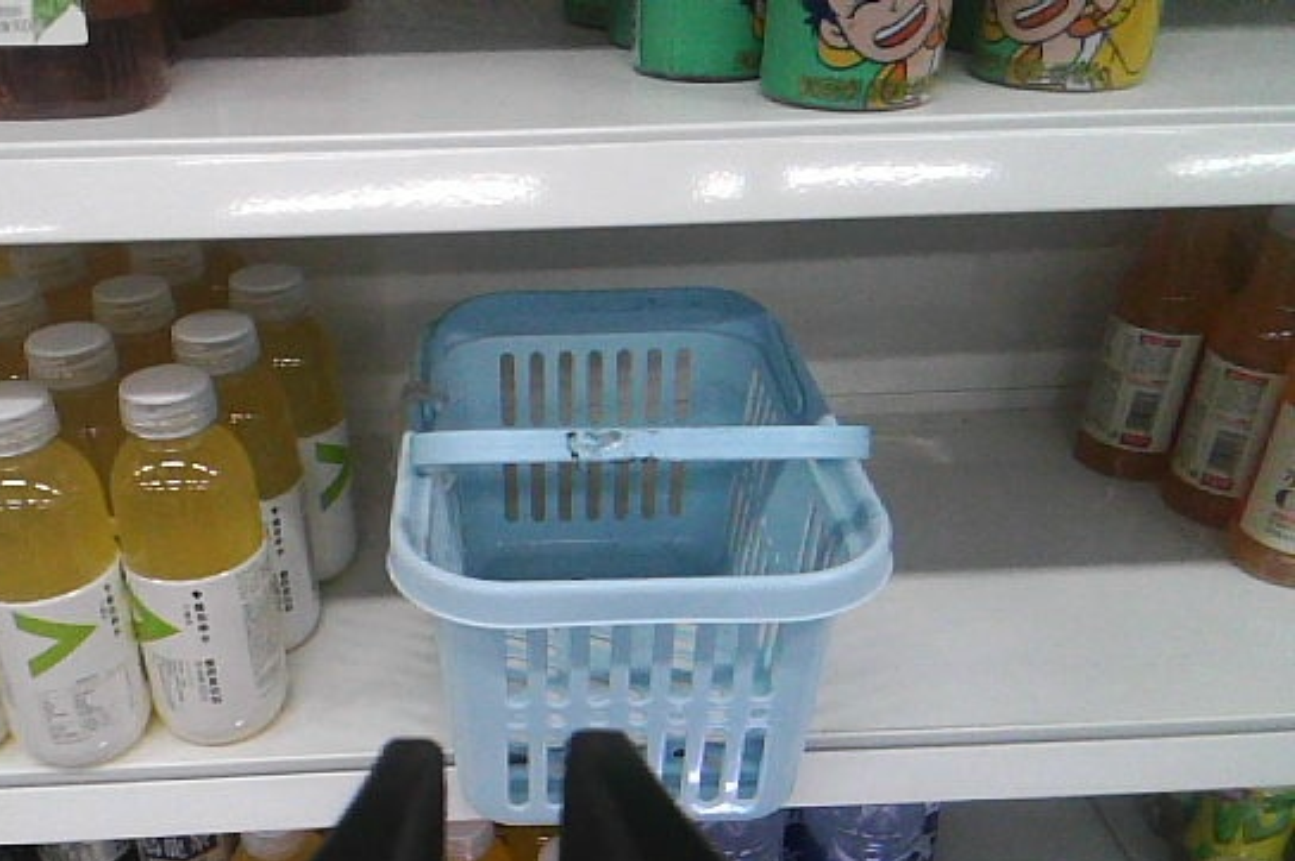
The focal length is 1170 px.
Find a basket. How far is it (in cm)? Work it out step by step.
Location: (641, 583)
Opposite edges: (393, 502), (844, 613)
Size in pixels = sqrt((844 - 393)^2 + (613 - 502)^2) = 464 px
Actual size: about 18.1 cm
Depth = focal length * actual size / size in pixels = 1170 * 18.1 / 464 = 45.6 cm
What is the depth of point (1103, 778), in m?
0.58
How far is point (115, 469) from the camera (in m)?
0.52
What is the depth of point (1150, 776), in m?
0.58
